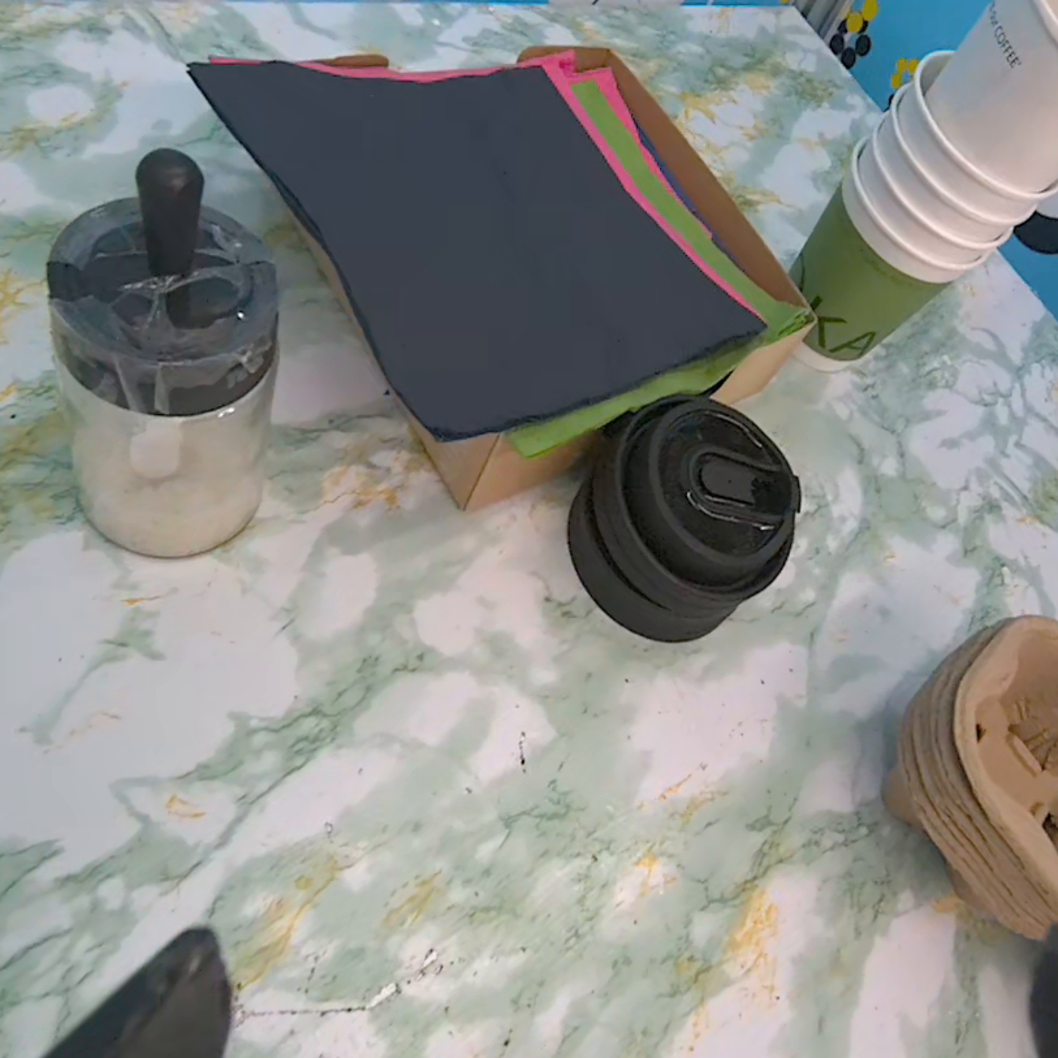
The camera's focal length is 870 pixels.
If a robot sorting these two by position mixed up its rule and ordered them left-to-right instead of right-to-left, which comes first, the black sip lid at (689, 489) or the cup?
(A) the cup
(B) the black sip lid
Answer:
B
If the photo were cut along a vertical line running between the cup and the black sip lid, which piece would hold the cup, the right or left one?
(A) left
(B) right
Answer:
B
